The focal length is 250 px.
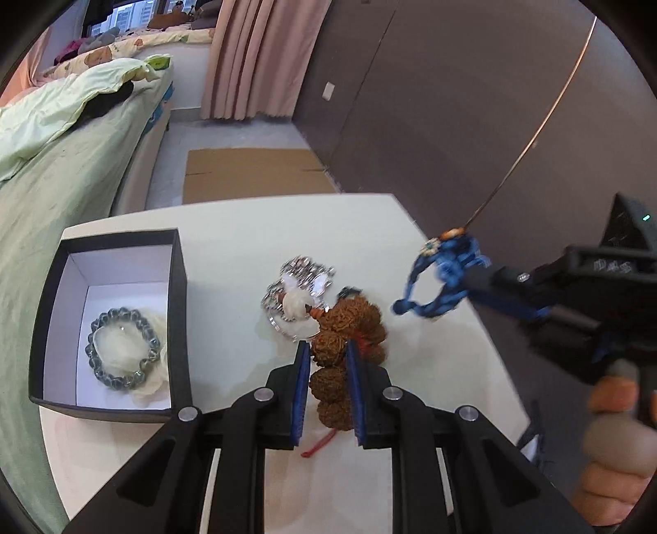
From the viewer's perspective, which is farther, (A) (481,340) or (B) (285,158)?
(B) (285,158)

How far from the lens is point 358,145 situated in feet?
3.108

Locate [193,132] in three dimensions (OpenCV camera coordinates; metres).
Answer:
(-0.797, -0.879, 1.141)

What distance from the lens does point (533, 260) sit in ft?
1.435

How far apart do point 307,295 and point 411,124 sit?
768mm

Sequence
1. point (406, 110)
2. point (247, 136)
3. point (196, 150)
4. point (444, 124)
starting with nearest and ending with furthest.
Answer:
point (444, 124), point (406, 110), point (196, 150), point (247, 136)

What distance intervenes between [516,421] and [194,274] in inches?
14.20

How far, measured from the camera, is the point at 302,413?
7.9 centimetres

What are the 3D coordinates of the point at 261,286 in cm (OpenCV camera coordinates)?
(-5.7, 0.4, 20.8)

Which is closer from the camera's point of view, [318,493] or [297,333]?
[318,493]

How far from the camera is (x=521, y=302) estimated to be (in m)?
0.118

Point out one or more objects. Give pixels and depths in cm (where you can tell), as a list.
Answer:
- grey bead bracelet (121, 351)
- white table (230, 246): 22.1 cm
- bed (62, 185)
- brown knobbly bead bracelet (353, 324)
- black box (181, 312)
- blue braided bracelet (442, 283)

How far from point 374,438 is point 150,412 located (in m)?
0.099

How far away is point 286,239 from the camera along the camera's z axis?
0.246 metres

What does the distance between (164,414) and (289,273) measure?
6.04 inches

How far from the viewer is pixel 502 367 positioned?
226 millimetres

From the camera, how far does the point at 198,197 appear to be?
2.809 ft

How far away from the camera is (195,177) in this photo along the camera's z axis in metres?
0.920
